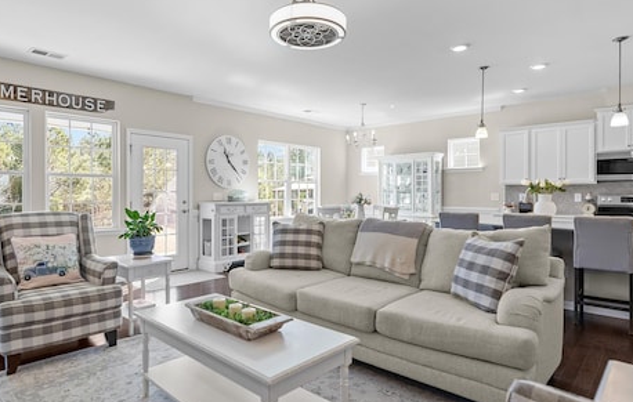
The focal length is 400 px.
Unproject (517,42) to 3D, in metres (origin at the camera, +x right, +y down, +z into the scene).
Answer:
(1.93, -1.51, 4.00)

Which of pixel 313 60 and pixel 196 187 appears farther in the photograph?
pixel 196 187

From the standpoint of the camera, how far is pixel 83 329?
2.85 metres

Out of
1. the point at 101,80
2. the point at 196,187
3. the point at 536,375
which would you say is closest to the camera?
the point at 536,375

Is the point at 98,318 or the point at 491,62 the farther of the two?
the point at 491,62

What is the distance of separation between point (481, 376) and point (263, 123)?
18.9 feet

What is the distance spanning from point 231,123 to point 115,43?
8.72 ft

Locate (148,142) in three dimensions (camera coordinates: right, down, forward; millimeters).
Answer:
(-2290, -779, 5524)

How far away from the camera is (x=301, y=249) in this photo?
140 inches

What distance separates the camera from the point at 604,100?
5.78 m

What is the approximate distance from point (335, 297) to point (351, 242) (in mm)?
880

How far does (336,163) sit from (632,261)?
581cm

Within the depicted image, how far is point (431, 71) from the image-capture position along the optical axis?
487cm

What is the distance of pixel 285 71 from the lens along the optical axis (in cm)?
482

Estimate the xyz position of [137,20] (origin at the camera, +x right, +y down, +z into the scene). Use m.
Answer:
(-1.49, -1.50, 3.45)

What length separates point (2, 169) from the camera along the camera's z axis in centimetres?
435

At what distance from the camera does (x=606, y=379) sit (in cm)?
147

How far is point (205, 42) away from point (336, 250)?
235cm

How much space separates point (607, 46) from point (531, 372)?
3650 mm

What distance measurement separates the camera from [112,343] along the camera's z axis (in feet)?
9.84

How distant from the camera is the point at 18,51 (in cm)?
412

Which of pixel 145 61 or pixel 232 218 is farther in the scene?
pixel 232 218

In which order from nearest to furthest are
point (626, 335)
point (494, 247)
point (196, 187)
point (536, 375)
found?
point (536, 375), point (494, 247), point (626, 335), point (196, 187)
